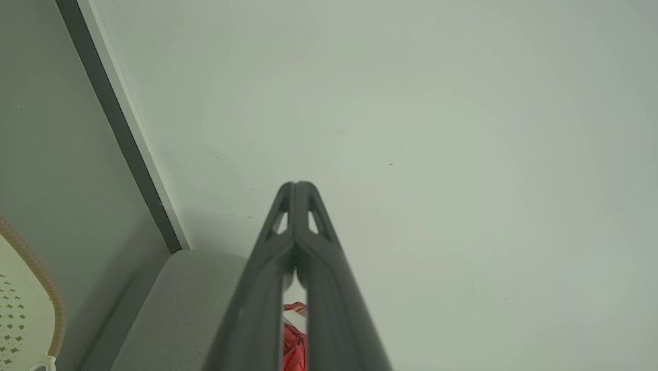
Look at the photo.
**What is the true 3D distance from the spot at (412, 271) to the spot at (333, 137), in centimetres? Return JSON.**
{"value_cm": 36.3}

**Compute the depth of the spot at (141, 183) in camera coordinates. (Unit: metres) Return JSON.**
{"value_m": 0.684}

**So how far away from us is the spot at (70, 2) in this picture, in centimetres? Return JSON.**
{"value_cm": 47.3}

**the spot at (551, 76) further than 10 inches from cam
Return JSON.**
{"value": true}

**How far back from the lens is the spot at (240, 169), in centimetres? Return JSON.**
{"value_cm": 67.3}

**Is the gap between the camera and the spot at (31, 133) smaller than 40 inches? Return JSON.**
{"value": true}

